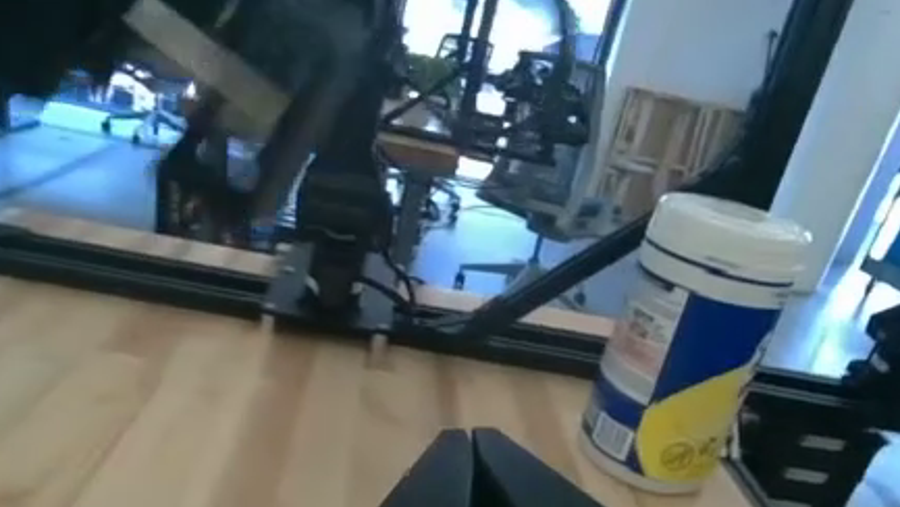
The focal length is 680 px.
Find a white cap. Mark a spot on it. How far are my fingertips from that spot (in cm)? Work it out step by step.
Where the fingertips would meet: at (476, 442), depth: about 11.0 cm
White cap: at (711, 231), depth: about 45.1 cm
Ahead = object depth - fingertip depth = 45.1 - 11.0 = 34.1 cm
Right of the fingertips: about 19.0 cm
Down from the fingertips: about -8.1 cm
Straight-line distance = sqrt(ahead^2 + right^2 + down^2) = sqrt(34.1^2 + 19.0^2 + (-8.1)^2) = 39.9 cm
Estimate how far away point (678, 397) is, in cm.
48.5
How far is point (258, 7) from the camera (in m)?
0.156
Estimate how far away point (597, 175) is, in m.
3.176
